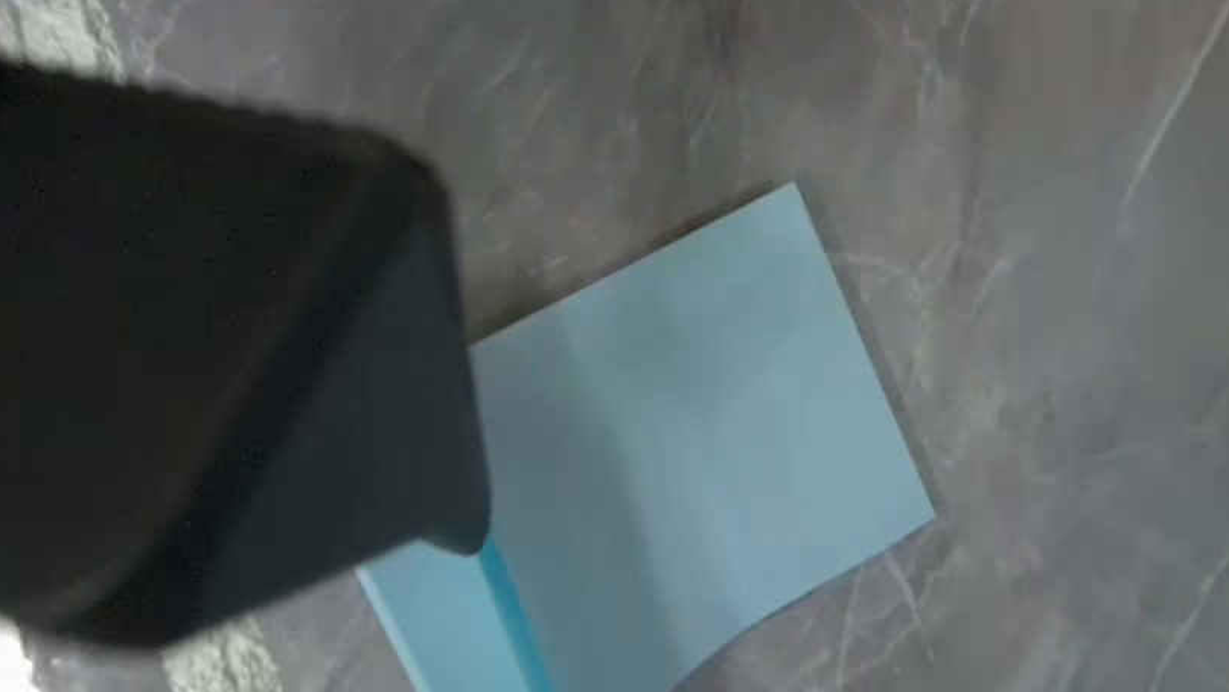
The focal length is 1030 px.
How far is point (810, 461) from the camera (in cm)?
15.0
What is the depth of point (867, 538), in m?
0.152
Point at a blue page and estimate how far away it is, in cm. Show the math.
Pixel: (705, 479)
Opposite edges: (396, 641), (882, 393)
Apparent span = sqrt((882 - 396)^2 + (641 - 393)^2) = 546 px
True span: about 7.5 cm
Distance = focal length * true span / apparent span = 1030 * 7.5 / 546 = 14.1 cm
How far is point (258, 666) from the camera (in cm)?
14.2
